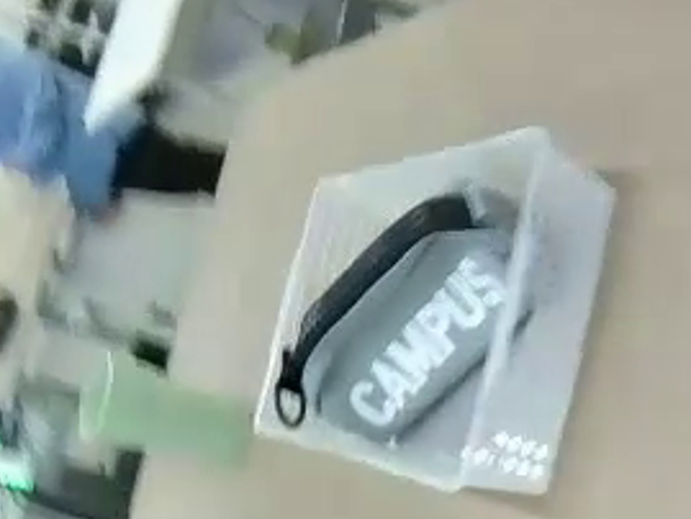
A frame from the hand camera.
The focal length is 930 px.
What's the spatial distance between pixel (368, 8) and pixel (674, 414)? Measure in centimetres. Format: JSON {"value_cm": 179.1}
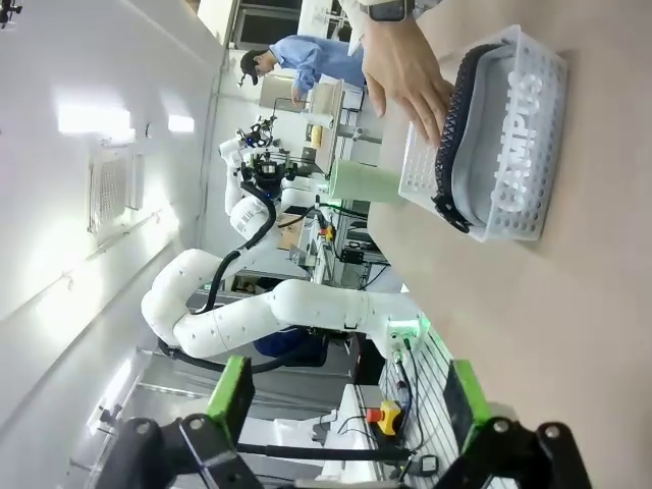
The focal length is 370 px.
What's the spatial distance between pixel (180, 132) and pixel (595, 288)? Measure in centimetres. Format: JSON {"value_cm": 452.8}
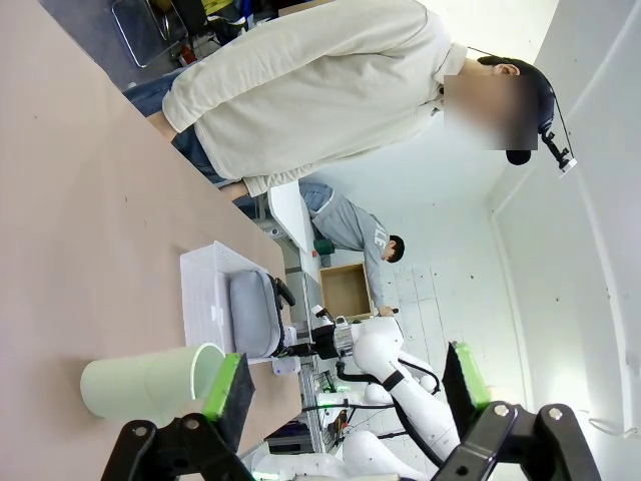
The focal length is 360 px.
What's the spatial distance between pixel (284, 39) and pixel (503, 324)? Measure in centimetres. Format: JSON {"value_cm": 336.6}
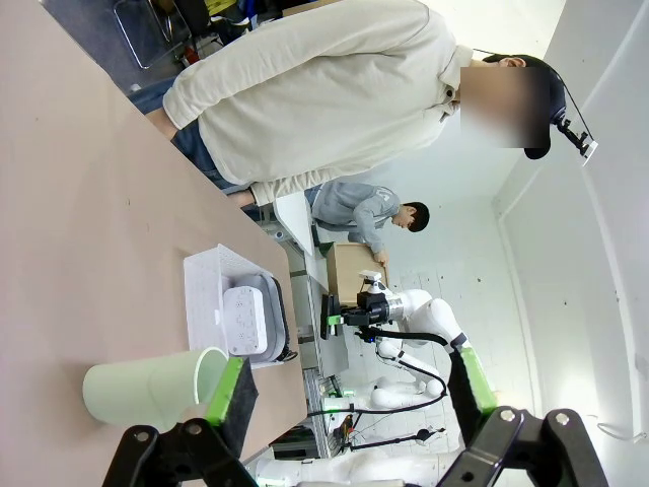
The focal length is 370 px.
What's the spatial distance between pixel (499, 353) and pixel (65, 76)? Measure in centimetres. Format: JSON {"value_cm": 362.3}
